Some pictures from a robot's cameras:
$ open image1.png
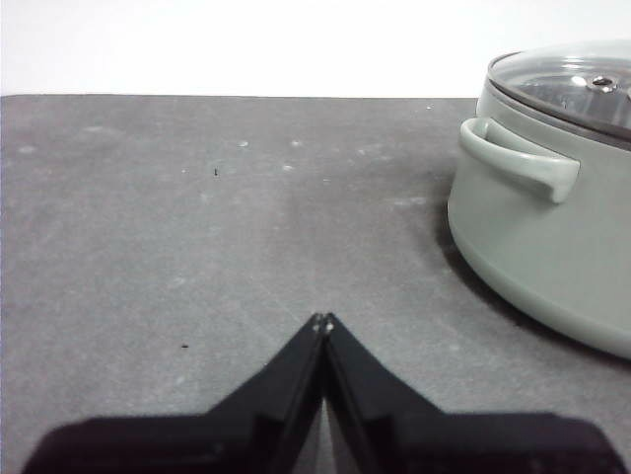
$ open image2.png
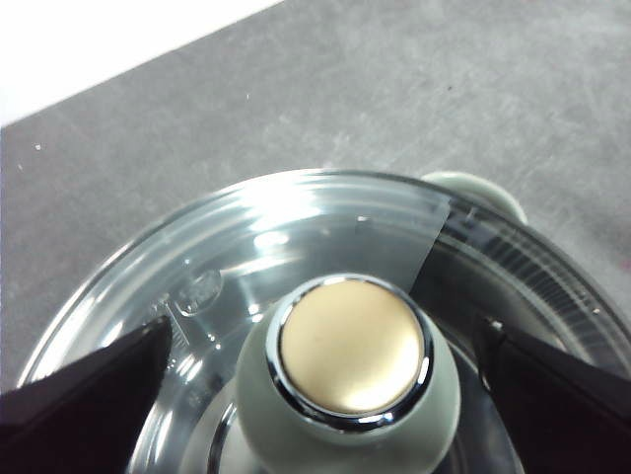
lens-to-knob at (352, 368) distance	12.1 cm
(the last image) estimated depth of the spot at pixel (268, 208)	22.9 cm
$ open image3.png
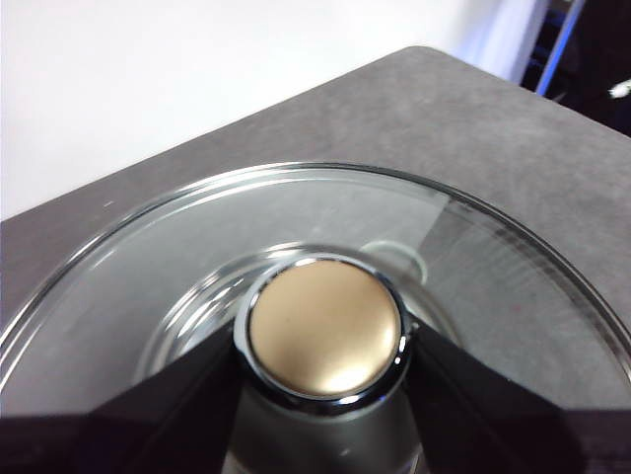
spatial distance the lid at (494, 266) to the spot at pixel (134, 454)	19.5 cm
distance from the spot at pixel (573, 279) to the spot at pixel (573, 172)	61.0 cm
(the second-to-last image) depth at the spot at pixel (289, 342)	12.6 cm
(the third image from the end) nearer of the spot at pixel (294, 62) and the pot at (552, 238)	the pot at (552, 238)
